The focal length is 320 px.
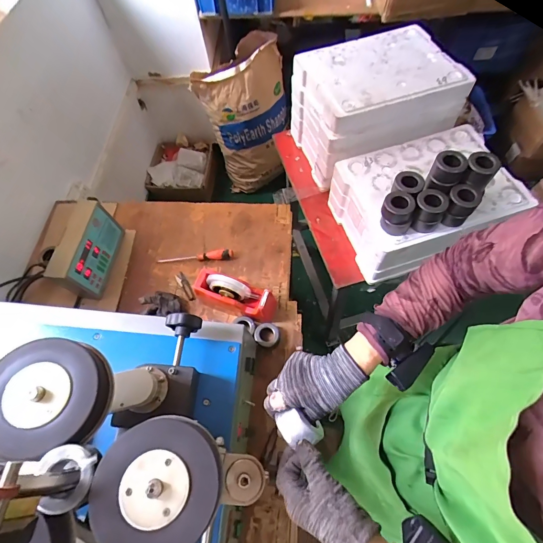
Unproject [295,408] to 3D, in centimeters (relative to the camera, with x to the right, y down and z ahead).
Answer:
(3.2, 18.0, 42.7)

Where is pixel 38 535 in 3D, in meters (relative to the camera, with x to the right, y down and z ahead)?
(-0.233, 0.264, 0.325)

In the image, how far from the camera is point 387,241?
0.717 meters

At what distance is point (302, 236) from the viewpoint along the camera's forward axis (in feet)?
4.817

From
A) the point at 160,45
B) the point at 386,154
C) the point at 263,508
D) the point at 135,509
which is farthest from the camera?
the point at 160,45

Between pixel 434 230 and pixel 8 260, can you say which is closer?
pixel 434 230

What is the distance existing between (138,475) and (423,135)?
0.955 metres

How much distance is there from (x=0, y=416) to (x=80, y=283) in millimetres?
518

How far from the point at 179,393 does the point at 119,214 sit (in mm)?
684

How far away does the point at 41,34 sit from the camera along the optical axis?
1.004 meters

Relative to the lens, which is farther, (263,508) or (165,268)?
(165,268)

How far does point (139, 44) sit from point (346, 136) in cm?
110.4

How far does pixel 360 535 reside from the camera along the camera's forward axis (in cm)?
32.4

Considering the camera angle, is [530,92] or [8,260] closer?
[8,260]

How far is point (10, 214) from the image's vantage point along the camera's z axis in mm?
899

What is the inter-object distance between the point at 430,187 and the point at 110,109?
1.292 metres

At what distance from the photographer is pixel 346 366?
0.424 m

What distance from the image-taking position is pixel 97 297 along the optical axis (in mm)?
886

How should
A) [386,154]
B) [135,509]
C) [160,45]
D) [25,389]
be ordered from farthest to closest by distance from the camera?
1. [160,45]
2. [386,154]
3. [25,389]
4. [135,509]

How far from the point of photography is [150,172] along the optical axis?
1.666 m

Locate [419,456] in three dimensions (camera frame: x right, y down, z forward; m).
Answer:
(0.190, 0.237, 0.417)

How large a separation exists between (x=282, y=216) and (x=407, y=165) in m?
0.365

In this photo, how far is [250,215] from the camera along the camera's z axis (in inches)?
39.07
